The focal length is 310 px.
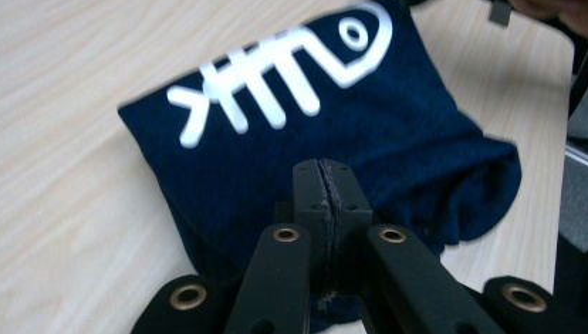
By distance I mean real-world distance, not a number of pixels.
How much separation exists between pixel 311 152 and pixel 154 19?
20.3 centimetres

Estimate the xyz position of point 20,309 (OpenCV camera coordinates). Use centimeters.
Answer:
(-13.2, 6.9, 14.8)

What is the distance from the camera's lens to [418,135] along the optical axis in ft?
0.542

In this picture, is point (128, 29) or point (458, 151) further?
point (128, 29)

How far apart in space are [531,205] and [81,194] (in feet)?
0.975

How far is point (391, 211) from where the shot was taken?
5.86 inches

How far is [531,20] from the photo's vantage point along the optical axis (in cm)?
34.3

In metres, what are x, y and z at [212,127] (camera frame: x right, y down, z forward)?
(-0.044, -0.022, 0.168)

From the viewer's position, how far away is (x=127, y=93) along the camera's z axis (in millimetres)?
220

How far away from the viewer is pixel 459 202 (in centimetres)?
16.3

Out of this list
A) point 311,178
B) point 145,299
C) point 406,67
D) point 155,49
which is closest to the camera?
point 311,178

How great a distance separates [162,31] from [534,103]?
1.084ft

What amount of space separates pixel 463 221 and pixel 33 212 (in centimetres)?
23.7

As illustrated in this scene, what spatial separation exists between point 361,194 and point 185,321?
57mm

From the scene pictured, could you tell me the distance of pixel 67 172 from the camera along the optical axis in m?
0.184

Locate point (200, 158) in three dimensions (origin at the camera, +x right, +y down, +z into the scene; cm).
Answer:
(-4.9, -0.4, 16.3)

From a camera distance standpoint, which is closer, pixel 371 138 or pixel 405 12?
pixel 371 138

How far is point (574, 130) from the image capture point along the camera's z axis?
1.258 m

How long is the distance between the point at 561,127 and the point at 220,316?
32.4 centimetres

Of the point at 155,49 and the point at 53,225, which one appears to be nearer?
the point at 53,225

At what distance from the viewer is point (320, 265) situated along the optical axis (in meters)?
0.083

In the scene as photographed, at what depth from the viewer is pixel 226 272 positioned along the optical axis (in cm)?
15.2

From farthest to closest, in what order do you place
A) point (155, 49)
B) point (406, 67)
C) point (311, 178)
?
point (155, 49), point (406, 67), point (311, 178)
